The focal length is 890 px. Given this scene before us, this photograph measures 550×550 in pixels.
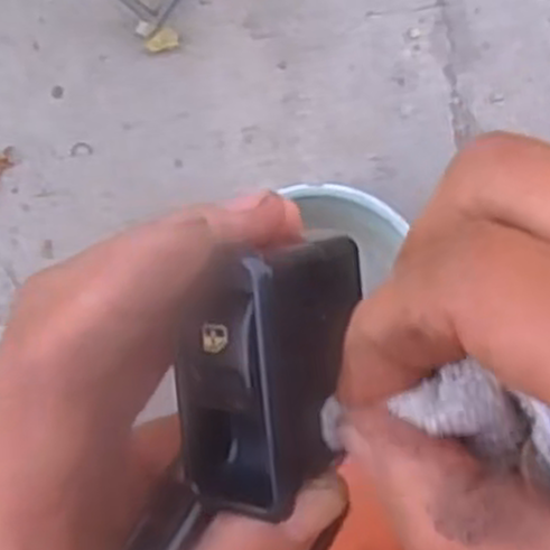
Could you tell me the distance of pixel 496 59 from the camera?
5.177ft

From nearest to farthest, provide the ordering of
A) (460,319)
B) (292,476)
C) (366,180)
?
(460,319) < (292,476) < (366,180)

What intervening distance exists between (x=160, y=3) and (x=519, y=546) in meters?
1.508

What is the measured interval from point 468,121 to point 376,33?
230mm

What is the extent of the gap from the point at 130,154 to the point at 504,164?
4.793 ft

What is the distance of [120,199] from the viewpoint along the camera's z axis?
5.087 feet

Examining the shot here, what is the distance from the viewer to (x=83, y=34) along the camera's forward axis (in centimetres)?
158.1

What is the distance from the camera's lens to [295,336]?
18.0cm

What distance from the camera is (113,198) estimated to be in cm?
156.0

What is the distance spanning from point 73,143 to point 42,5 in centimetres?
26.1

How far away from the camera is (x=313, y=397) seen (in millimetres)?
184

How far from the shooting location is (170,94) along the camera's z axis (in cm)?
156.2

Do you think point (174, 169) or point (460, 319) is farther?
point (174, 169)

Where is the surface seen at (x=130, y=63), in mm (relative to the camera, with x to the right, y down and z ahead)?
(-260, -381, 1576)

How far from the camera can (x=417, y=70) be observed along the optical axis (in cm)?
157.1

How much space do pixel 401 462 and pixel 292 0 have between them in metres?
1.459

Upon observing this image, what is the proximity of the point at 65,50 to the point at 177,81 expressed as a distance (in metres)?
0.220

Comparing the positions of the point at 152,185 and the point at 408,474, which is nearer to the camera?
the point at 408,474

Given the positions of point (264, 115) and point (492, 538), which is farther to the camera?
point (264, 115)

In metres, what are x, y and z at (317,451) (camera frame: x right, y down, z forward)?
(0.008, 0.035, 0.184)

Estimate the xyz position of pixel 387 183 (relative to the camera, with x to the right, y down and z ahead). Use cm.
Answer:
(18.8, -15.5, 150.4)

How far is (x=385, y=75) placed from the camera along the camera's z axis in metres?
1.565

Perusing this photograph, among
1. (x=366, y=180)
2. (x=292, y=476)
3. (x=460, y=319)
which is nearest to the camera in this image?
(x=460, y=319)
